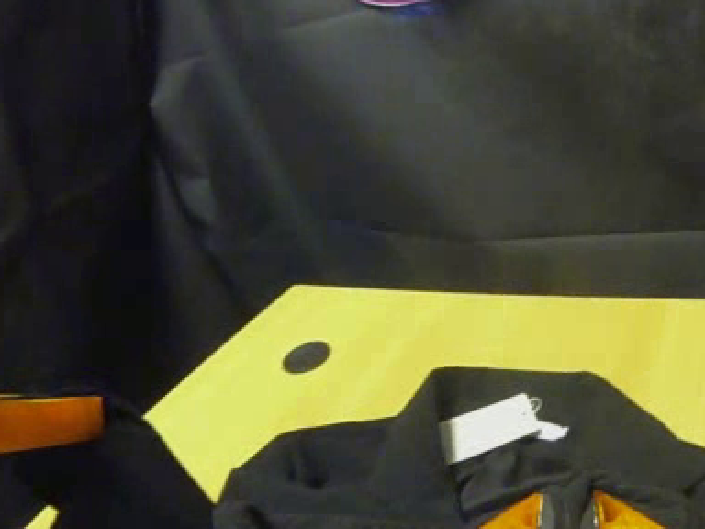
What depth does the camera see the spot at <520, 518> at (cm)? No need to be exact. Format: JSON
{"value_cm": 12}
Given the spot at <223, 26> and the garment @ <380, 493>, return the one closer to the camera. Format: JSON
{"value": "garment @ <380, 493>"}
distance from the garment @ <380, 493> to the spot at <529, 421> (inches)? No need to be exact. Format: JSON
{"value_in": 5}
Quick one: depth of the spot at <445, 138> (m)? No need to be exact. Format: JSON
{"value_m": 0.78}
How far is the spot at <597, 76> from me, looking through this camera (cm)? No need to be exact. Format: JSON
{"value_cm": 62}
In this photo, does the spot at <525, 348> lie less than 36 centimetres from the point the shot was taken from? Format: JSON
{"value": false}
